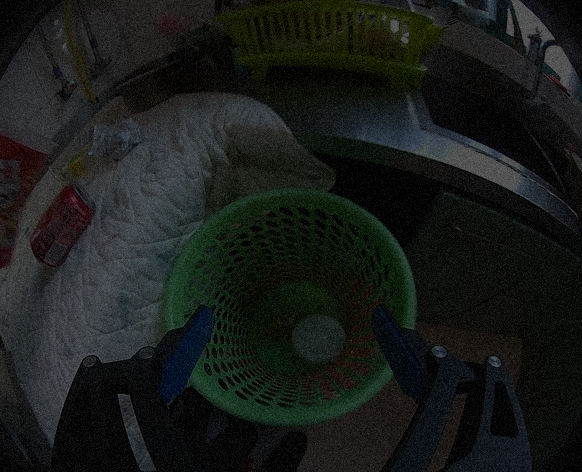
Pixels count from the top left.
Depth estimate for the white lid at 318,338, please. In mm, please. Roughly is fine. 382
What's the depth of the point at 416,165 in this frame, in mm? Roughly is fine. 227
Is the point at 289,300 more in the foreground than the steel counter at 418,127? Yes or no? no
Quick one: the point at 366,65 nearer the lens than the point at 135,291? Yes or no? no
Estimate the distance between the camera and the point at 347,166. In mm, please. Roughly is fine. 302
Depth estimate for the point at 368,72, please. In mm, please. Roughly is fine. 326
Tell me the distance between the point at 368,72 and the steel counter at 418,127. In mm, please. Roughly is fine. 199
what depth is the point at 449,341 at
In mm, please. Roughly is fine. 689
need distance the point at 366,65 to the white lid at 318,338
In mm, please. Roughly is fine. 508
